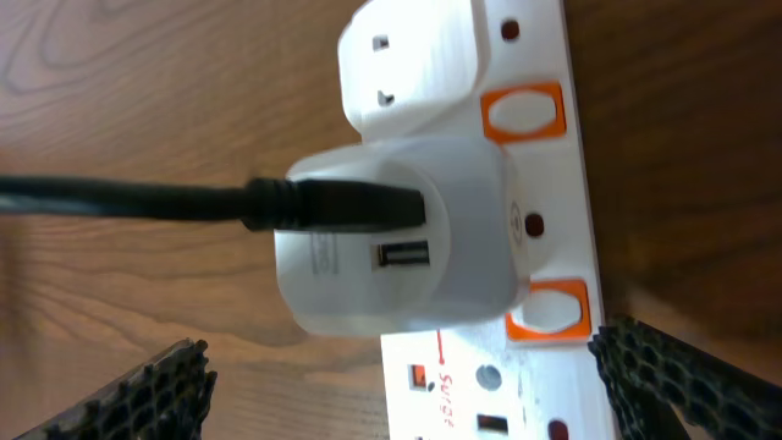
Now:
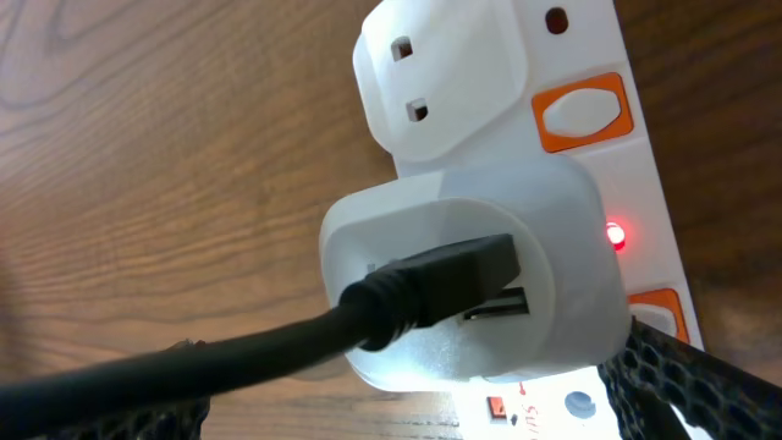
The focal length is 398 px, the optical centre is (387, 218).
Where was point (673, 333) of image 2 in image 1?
[577, 319]
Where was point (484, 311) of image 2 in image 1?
[397, 261]
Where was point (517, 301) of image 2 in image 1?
[422, 254]
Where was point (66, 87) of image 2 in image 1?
[102, 53]
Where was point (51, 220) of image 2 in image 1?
[68, 173]
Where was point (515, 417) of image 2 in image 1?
[432, 385]
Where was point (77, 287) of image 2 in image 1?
[79, 238]
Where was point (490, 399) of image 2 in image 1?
[414, 367]
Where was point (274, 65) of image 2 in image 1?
[282, 51]
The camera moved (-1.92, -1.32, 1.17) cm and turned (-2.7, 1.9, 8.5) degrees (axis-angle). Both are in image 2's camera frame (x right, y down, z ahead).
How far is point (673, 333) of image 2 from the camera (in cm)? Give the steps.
Match in image 1: (577, 319)
Lens distortion: small
Corrected for the turn = (577, 319) rotated by (2.7, -1.9, -8.5) degrees = (571, 271)
Disparity in x = 571 − 673 = -102 px
Pixels from centre = 571 − 387 = 184 px
Depth = (focal length × move right − pixels from centre × move ahead) ÷ disparity = (398 × (-1.92) − 184 × 1.17) ÷ (-102) = (-764.16 − 215.28) ÷ (-102) = -979.44 ÷ (-102) = 9.6 cm
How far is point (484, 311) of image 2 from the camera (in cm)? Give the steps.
Match in image 1: (397, 261)
Lens distortion: small
Corrected for the turn = (397, 261) rotated by (2.7, -1.9, -8.5) degrees = (389, 241)
Disparity in x = 389 − 484 = -95 px
Pixels from centre = 389 − 387 = 2 px
Depth = (focal length × move right − pixels from centre × move ahead) ÷ disparity = (398 × (-1.92) − 2 × 1.17) ÷ (-95) = (-764.16 − 2.34) ÷ (-95) = -766.5 ÷ (-95) = 8.1 cm
